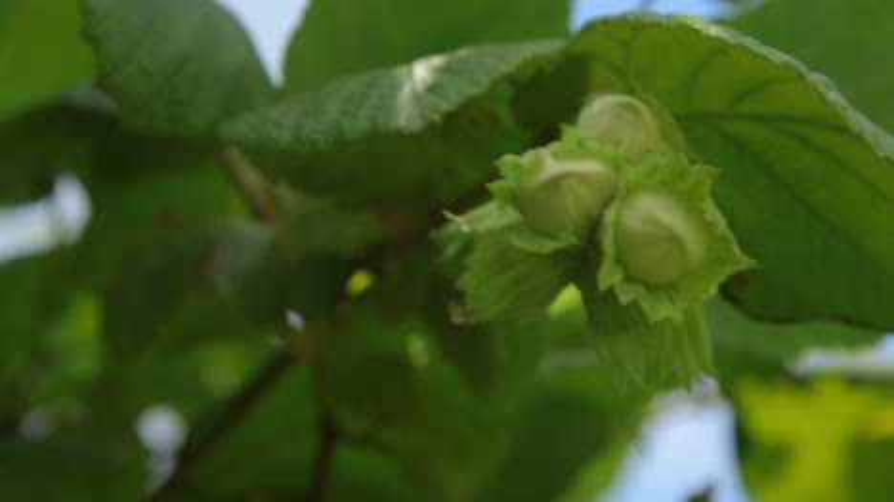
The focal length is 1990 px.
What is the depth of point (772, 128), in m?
0.378
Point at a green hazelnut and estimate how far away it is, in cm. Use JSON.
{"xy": [566, 195], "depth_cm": 33.6}
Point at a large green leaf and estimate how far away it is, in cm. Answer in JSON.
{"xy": [400, 126], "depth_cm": 36.0}
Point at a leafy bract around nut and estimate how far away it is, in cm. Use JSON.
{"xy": [667, 237], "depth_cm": 33.5}
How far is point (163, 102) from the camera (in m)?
0.403
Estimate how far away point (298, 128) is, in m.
0.374
